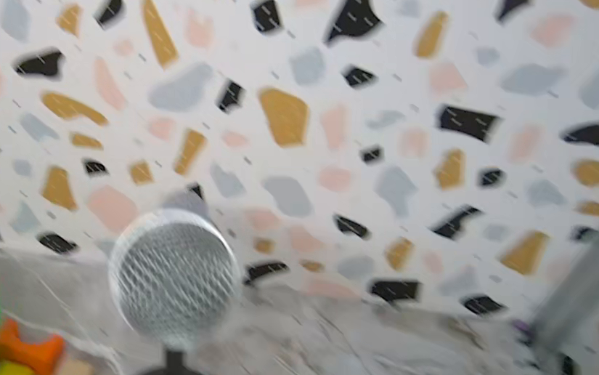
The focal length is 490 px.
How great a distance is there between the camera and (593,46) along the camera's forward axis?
482mm

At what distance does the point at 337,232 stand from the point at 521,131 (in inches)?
7.00

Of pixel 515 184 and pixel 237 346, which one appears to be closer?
pixel 237 346

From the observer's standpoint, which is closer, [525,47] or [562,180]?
[525,47]

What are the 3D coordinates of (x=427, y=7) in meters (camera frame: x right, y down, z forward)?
(0.091, -0.128, 0.451)

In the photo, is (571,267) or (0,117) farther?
(571,267)

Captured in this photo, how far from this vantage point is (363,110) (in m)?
0.488

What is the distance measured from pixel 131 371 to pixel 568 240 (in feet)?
1.485

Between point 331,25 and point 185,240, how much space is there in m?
0.309

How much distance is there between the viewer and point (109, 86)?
0.447 metres

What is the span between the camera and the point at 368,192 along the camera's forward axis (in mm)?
533

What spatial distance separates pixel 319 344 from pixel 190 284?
0.358 m

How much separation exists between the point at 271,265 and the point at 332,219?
0.284 feet

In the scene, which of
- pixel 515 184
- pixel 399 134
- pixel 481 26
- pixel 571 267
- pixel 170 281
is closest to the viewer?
pixel 170 281

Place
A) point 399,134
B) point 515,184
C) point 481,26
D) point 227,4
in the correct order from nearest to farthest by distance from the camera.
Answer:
point 227,4 → point 481,26 → point 399,134 → point 515,184

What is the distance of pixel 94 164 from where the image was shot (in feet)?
1.591

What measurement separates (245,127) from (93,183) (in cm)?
17.3

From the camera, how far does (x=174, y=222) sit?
0.182m

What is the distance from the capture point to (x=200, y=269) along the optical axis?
0.591 feet

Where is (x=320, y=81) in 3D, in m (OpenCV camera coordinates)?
(0.012, -0.085, 0.470)

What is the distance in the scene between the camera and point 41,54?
42.5 centimetres

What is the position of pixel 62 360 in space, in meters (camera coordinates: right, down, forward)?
(-0.221, 0.151, 0.410)

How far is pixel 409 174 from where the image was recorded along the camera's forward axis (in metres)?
0.527
